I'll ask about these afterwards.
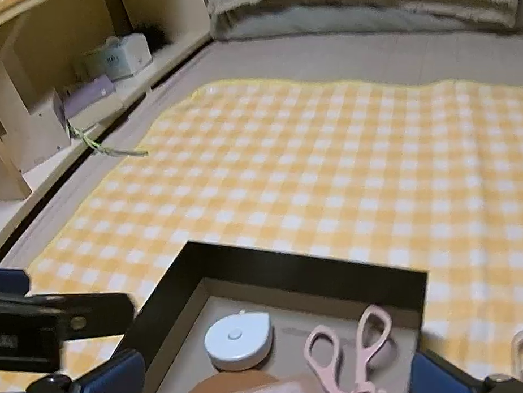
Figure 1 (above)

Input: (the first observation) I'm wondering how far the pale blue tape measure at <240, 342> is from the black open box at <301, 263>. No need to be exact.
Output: Around 8 cm.
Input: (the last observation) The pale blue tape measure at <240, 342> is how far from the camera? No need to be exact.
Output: Around 32 cm.
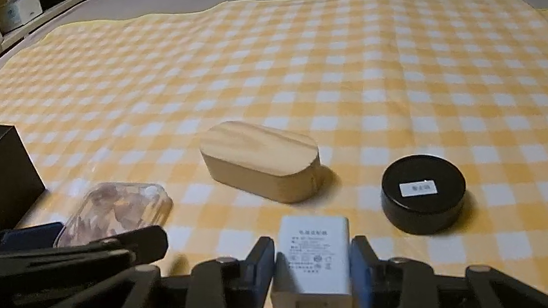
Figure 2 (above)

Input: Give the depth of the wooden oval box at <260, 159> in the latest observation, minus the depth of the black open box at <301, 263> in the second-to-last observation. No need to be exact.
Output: -10 cm.
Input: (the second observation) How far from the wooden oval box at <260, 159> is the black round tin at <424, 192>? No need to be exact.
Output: Around 10 cm.
